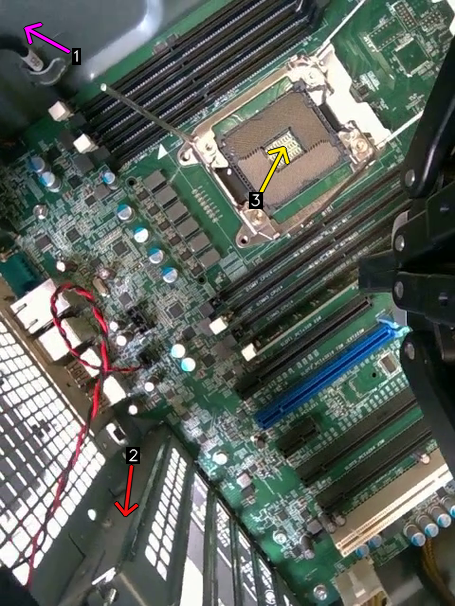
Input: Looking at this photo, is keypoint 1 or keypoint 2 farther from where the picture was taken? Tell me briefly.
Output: It's keypoint 1.
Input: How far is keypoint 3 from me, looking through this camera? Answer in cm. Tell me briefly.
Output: Keypoint 3 sits about 20.9 cm away.
